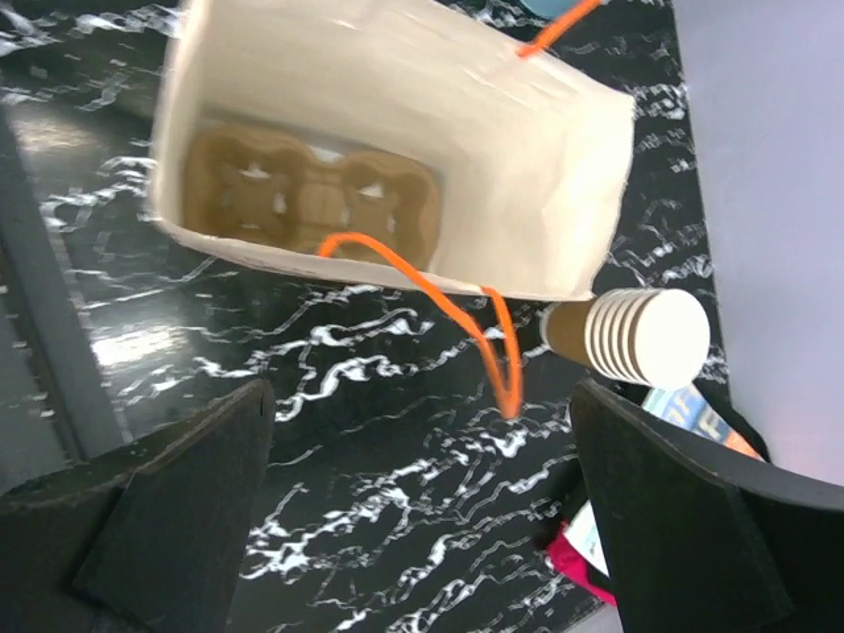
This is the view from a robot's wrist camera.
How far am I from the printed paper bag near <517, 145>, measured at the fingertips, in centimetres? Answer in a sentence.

The gap from the gripper tips to the printed paper bag near <517, 145> is around 22.7 centimetres.

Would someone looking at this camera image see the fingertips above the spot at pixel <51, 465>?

Yes.

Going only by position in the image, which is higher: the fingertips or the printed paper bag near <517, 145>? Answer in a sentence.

The printed paper bag near <517, 145> is higher in the image.

